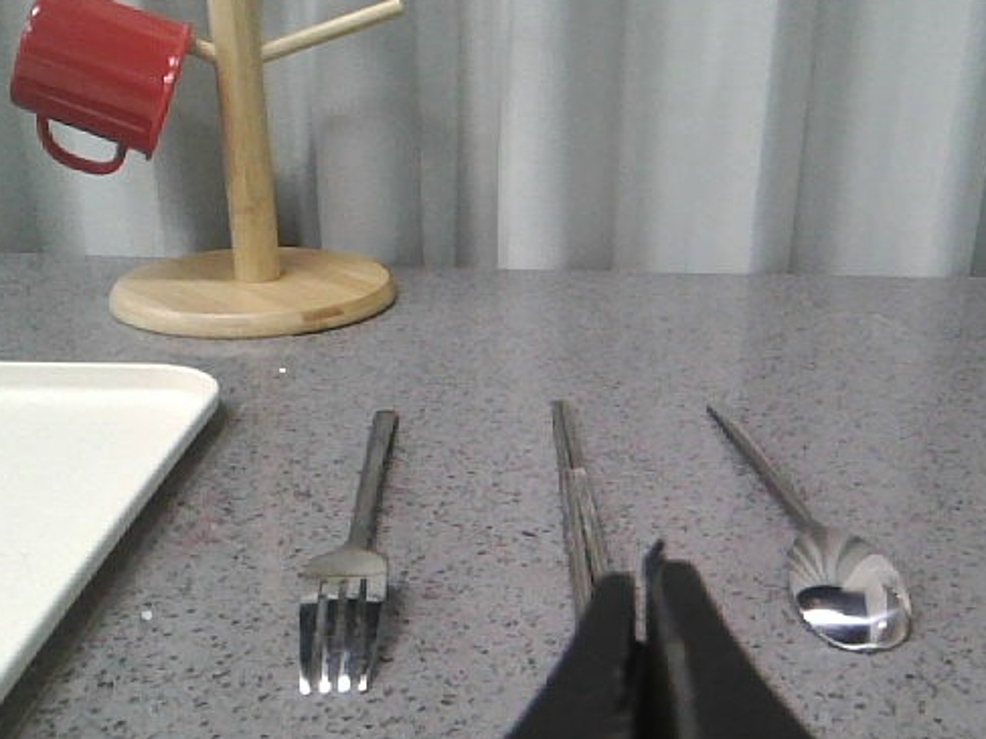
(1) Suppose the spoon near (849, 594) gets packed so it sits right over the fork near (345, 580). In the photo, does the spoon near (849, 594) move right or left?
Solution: Left.
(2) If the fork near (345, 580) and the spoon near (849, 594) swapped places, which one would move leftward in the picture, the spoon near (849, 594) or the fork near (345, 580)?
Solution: The spoon.
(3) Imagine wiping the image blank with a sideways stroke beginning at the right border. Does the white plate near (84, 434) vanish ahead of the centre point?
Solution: No.
